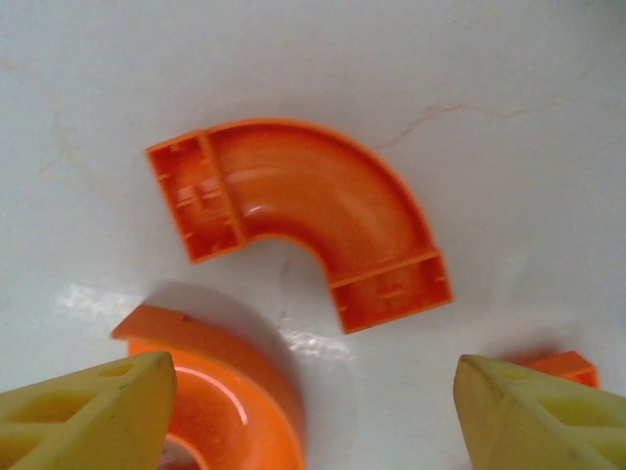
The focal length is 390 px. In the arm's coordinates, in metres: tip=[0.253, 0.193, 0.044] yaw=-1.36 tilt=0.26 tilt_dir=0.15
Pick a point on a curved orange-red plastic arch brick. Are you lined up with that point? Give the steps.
Curved orange-red plastic arch brick: at (294, 211)
Spot straight below the gripper: (314, 321)
Offset right in the image ≈ -0.005 m
Offset up in the image ≈ 0.037 m
Image right, in the arm's axes = (cos(yaw), sin(yaw)) = (cos(-1.36), sin(-1.36)) = (0.209, -0.978)
Image up, in the arm's axes = (-sin(yaw), cos(yaw)) = (0.978, 0.209)
Move = offset right × image right + offset up × image up = -0.005 × (0.209, -0.978) + 0.037 × (0.978, 0.209) = (0.035, 0.013) m
Goal = tip + move = (0.253, 0.193) + (0.035, 0.013) = (0.288, 0.206) m
Distance to move = √(0.035² + 0.013²) = 0.037 m
Lined up (within 0.02 m)? 0.037 ≥ 0.02, so no
